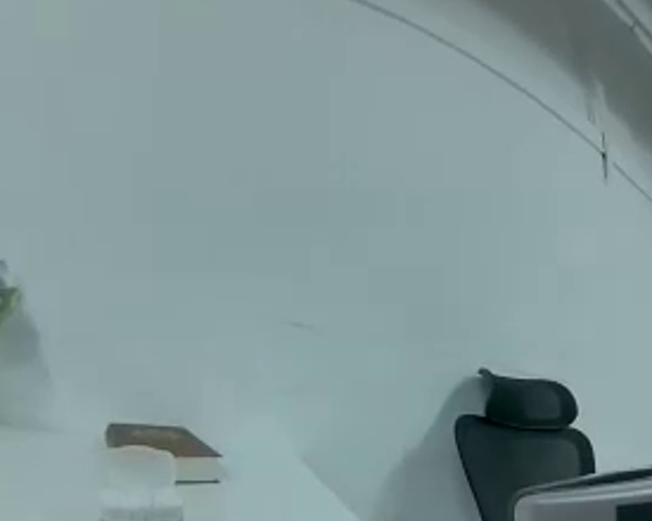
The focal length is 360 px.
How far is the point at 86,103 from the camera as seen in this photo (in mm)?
836

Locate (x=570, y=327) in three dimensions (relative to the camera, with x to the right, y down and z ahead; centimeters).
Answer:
(92.7, 20.6, 119.6)

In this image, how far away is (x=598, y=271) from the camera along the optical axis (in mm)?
1338

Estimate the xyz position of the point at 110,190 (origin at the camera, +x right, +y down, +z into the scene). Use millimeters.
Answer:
(-495, -185, 798)

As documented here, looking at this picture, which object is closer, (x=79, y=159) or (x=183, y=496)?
(x=183, y=496)

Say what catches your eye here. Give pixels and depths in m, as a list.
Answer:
- container [141, 515]: 0.223 m

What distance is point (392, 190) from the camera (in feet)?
3.425

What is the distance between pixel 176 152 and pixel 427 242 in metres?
0.705

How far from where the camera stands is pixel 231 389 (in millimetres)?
763

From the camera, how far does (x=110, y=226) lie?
77.7 centimetres

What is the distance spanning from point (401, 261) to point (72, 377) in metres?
0.866

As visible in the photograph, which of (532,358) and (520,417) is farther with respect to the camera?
(532,358)

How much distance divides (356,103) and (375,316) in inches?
24.93

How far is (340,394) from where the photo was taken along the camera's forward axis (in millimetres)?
842

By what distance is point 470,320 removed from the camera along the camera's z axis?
3.379ft

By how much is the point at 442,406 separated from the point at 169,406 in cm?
73.1

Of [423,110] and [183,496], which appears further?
[423,110]

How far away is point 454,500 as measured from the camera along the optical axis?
86.9cm
